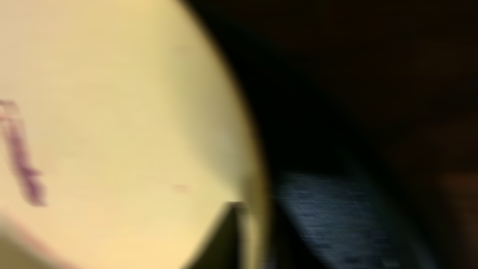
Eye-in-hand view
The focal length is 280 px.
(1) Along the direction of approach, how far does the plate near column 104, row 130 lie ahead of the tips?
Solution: roughly 2.7 cm
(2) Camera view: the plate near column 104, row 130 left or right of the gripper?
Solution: left
